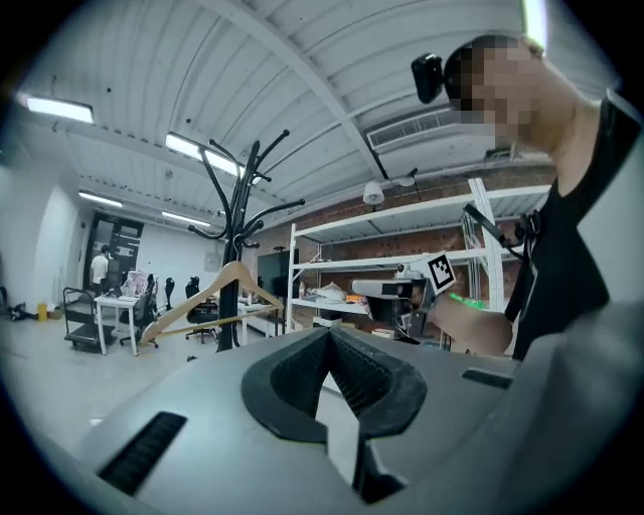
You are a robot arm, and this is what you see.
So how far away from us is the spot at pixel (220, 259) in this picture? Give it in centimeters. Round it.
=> Approximately 494 centimeters
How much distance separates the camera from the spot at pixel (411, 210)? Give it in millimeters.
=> Approximately 1174 millimeters
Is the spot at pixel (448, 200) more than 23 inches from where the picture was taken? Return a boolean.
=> True
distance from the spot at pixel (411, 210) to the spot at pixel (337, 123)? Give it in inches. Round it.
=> Approximately 43 inches
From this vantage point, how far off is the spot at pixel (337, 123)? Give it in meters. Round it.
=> Approximately 1.19 meters
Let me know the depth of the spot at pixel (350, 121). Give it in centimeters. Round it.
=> Approximately 116 centimeters
